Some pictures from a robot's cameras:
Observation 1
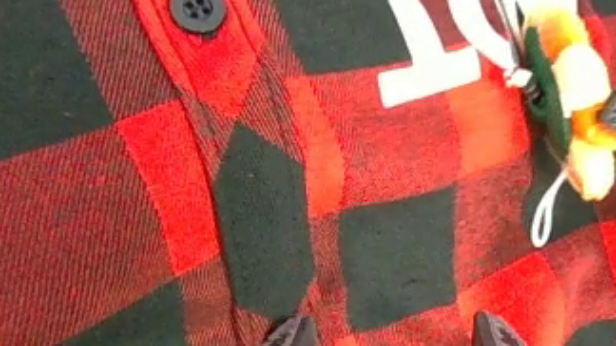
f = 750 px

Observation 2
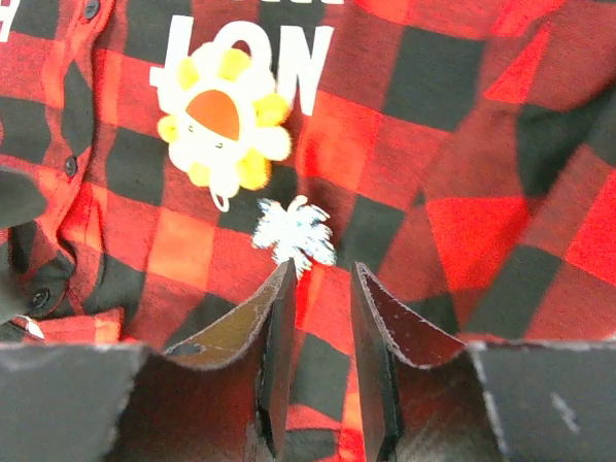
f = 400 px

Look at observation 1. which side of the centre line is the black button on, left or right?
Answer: left
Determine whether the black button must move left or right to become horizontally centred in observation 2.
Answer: right
